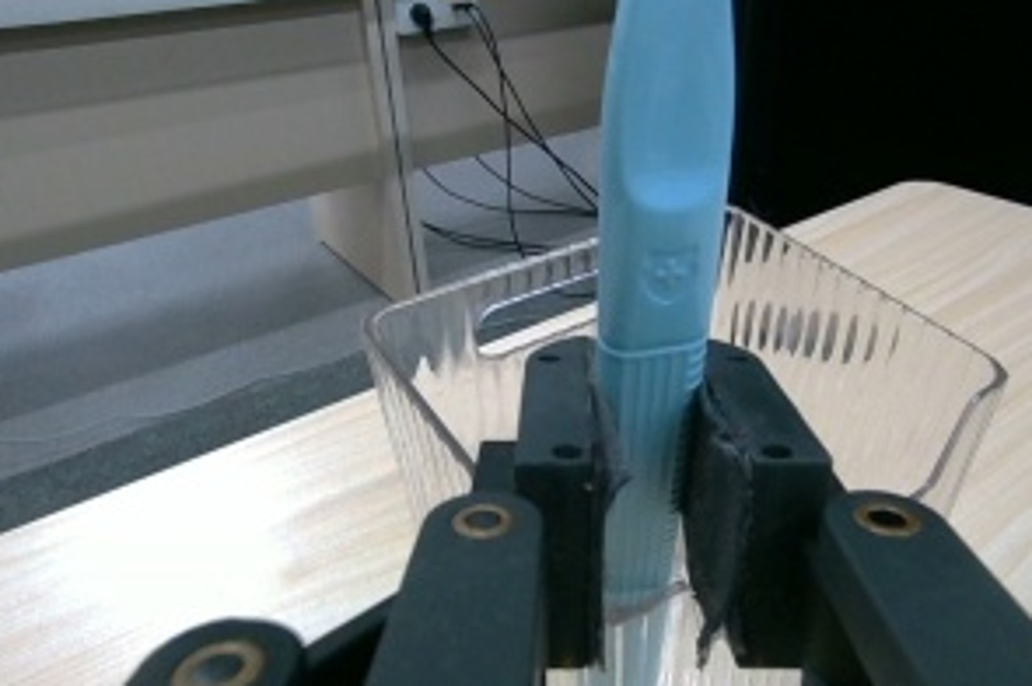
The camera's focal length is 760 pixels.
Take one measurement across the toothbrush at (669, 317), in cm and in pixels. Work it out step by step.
Actual span ≈ 1.3 cm
Edges: (600, 316), (708, 319)
Span in the image = √((708 - 600)² + (319 - 316)²) = 108 px
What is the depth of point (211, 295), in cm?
189.9
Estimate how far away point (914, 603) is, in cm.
6.0
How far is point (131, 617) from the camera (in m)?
0.24
